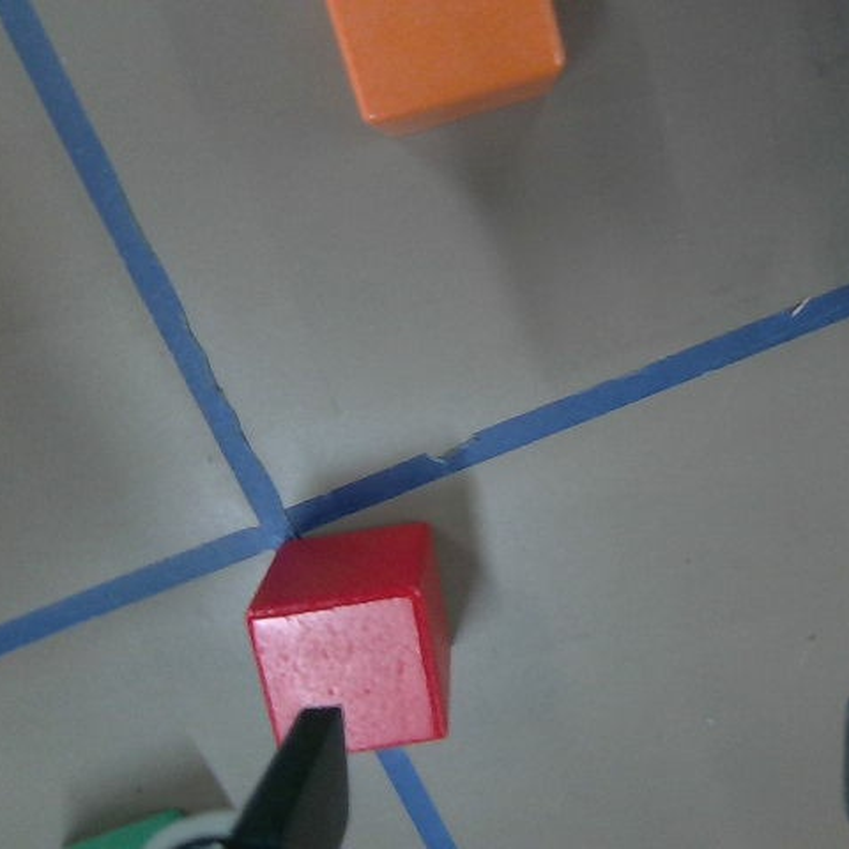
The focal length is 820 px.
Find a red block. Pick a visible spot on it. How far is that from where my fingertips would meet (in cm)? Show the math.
Where the fingertips would meet: at (589, 720), depth ~ 16.0 cm
Red block: at (345, 619), depth ~ 22.3 cm
Forward = object depth - fingertip depth = 22.3 - 16.0 = 6.3 cm
Right of the fingertips ~ -6.1 cm
Down from the fingertips ~ -0.5 cm
Straight-line distance = sqrt(forward**2 + right**2 + down**2) = sqrt(6.3**2 + (-6.1)**2 + (-0.5)**2) = 8.8 cm
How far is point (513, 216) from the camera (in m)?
0.245
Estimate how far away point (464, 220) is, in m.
0.244
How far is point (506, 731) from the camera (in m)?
0.291
